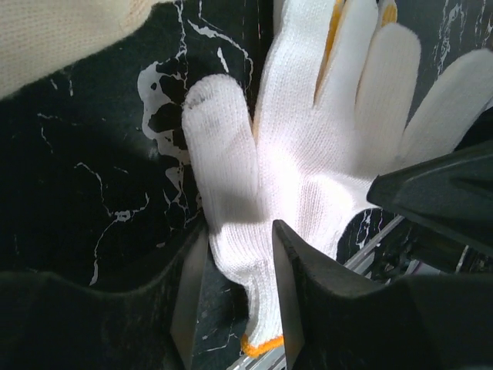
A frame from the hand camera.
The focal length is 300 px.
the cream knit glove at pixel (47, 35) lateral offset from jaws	Left by 5.2 cm.
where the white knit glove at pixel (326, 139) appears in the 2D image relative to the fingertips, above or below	Above.
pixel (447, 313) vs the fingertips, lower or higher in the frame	Lower.
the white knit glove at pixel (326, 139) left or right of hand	Right.
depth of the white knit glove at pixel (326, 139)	16.6 cm.
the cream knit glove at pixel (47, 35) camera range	8.2 cm.
